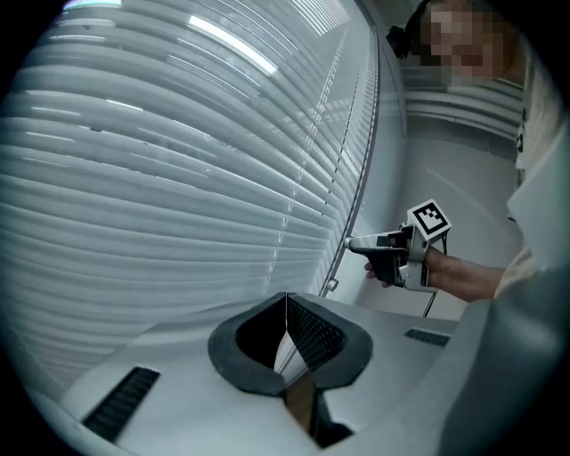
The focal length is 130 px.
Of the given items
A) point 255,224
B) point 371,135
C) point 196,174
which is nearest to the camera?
point 196,174

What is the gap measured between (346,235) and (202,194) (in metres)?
0.274

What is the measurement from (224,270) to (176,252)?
0.171 feet

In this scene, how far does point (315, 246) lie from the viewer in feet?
0.802

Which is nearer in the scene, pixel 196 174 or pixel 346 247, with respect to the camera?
pixel 196 174

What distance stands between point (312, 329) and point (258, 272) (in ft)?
0.346

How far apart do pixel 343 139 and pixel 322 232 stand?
0.179 m

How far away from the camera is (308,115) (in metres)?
0.147

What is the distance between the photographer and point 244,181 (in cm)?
12.0

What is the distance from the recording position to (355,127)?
22.6 centimetres

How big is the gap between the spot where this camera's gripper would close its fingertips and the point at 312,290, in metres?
0.199

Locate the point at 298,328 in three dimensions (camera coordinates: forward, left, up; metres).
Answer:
(0.087, -0.009, -0.075)

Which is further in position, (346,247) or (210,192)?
(346,247)

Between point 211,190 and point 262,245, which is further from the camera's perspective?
point 262,245

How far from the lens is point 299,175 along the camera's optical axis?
6.58 inches

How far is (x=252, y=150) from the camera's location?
116 mm

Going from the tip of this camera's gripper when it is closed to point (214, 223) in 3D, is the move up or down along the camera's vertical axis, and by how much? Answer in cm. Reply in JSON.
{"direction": "up", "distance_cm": 5.7}

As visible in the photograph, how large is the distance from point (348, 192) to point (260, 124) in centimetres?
22.3

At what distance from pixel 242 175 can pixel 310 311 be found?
12.3 centimetres

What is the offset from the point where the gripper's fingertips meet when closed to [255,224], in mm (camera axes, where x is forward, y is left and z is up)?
(33, 42, 57)

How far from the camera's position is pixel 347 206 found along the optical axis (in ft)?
0.886

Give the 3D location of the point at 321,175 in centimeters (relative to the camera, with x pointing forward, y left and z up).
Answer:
(19.9, -5.5, 8.3)

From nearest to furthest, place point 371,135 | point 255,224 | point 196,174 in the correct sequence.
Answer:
1. point 196,174
2. point 255,224
3. point 371,135

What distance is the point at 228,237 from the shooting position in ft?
0.410

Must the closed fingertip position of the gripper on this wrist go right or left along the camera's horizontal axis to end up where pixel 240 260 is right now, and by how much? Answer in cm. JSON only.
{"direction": "left", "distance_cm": 5.9}

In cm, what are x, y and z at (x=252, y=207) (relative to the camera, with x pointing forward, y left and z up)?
(13.4, 3.5, 2.2)

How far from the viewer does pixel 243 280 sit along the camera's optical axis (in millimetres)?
151
